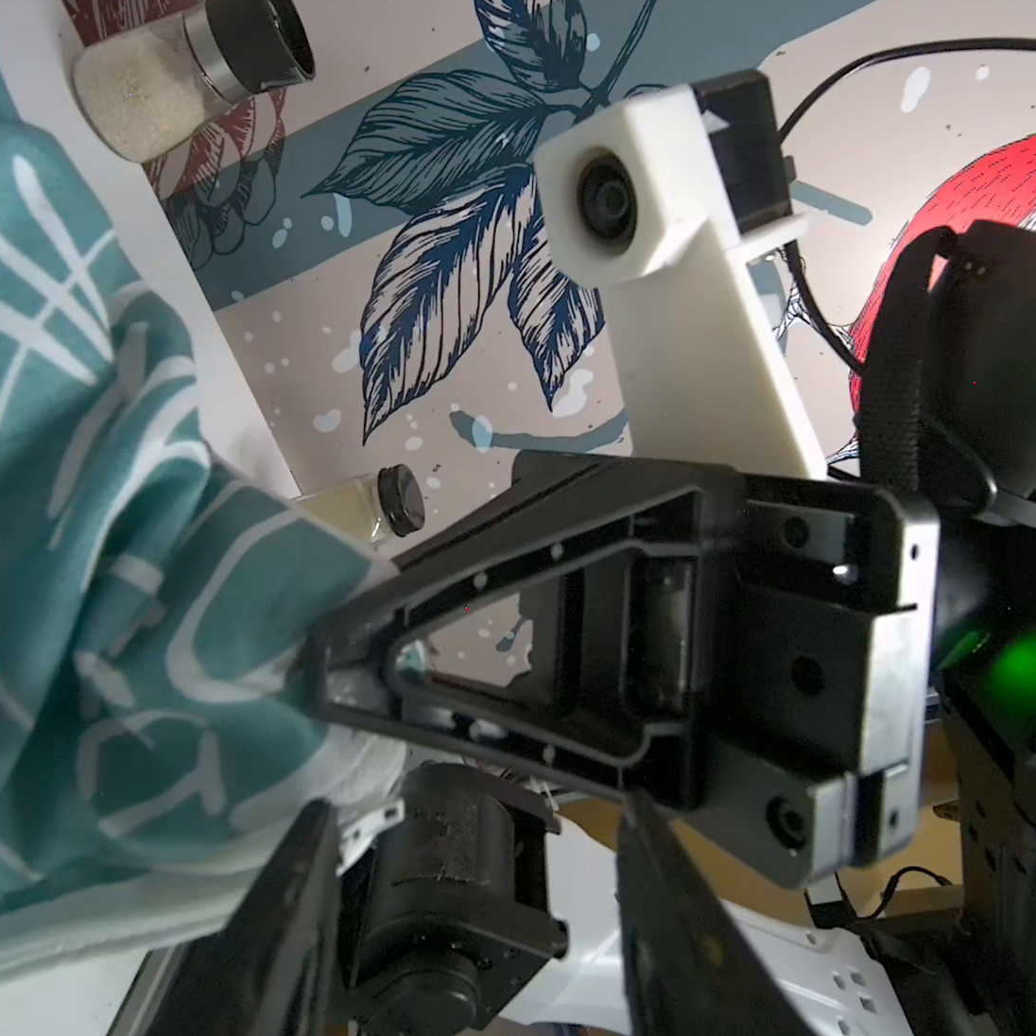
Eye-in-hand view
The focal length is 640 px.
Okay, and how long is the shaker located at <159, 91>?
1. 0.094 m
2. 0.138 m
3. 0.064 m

2

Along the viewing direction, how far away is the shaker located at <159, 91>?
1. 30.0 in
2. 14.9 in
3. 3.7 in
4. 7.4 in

2

